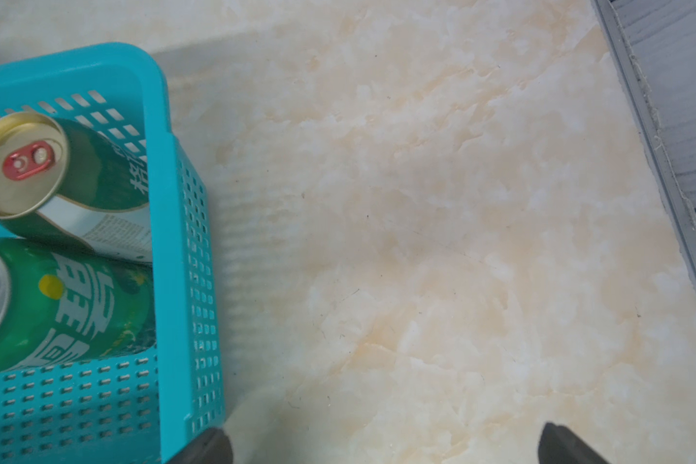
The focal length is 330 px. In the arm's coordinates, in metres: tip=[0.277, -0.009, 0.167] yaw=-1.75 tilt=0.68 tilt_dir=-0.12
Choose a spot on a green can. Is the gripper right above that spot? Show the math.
Green can: at (25, 306)
Spot straight below the gripper: (397, 363)
Error right in the picture ≈ -0.173 m
Error up in the picture ≈ 0.036 m
Picture right, in the arm's axes = (cos(yaw), sin(yaw)) = (cos(-1.75), sin(-1.75)) = (-0.178, -0.984)
Picture up, in the arm's axes = (-sin(yaw), cos(yaw)) = (0.984, -0.178)
Move = error right × picture right + error up × picture up = -0.173 × (-0.178, -0.984) + 0.036 × (0.984, -0.178) = (0.066, 0.164) m
Goal = tip + move = (0.277, -0.009) + (0.066, 0.164) = (0.343, 0.155) m
Distance to move = √(0.066² + 0.164²) = 0.177 m
Lined up (within 0.02 m)? 0.177 ≥ 0.02, so no
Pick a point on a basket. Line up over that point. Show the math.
Basket: at (44, 441)
Spot straight below the gripper: (397, 363)
Error right in the picture ≈ -0.267 m
Error up in the picture ≈ -0.054 m
Picture right, in the arm's axes = (cos(yaw), sin(yaw)) = (cos(-1.75), sin(-1.75)) = (-0.178, -0.984)
Picture up, in the arm's axes = (-sin(yaw), cos(yaw)) = (0.984, -0.178)
Move = error right × picture right + error up × picture up = -0.267 × (-0.178, -0.984) + (-0.054) × (0.984, -0.178) = (-0.006, 0.272) m
Goal = tip + move = (0.277, -0.009) + (-0.006, 0.272) = (0.271, 0.263) m
Distance to move = √((-0.006)² + 0.272²) = 0.272 m
Already lined up (within 0.02 m)? 0.272 ≥ 0.02, so no
